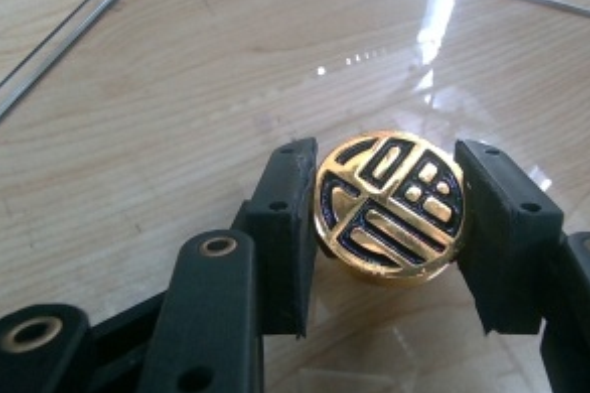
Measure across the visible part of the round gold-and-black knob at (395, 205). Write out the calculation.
Physical size ≈ 3.0 cm
Edges: (315, 201), (463, 209)
Size in the image = √((463 − 315)² + (209 − 201)²) = 148 px
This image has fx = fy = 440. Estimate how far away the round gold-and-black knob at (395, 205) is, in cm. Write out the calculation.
Distance from the camera = focal length × physical size / size in the image = 440 × 3.0 / 148 = 8.9 cm
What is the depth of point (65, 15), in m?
0.159
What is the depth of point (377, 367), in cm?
10.2
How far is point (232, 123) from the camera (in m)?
0.136
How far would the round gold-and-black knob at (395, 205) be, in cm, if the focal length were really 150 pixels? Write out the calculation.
Distance from the camera = focal length × physical size / size in the image = 150 × 3.0 / 148 = 3.0 cm
